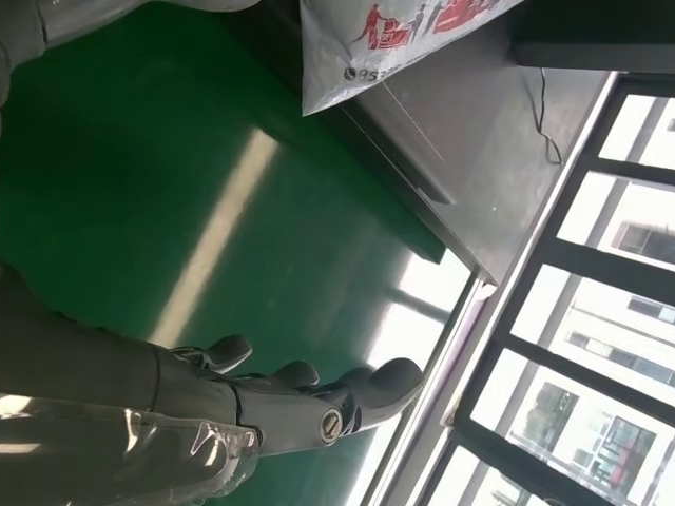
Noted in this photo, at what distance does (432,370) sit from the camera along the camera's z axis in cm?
75.0

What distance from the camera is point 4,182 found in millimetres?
241

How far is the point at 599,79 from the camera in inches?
27.88

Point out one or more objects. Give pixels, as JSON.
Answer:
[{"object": "package", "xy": [386, 43]}]

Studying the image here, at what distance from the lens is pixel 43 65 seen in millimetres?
239

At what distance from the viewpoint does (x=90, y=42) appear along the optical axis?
252 mm

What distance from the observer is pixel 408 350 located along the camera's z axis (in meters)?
0.666

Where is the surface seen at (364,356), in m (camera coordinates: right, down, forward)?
(0.033, 0.132, 0.579)

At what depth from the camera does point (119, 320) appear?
0.317 metres

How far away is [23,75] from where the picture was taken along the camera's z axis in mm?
233

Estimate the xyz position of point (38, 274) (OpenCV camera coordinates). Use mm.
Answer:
(-186, 13, 268)
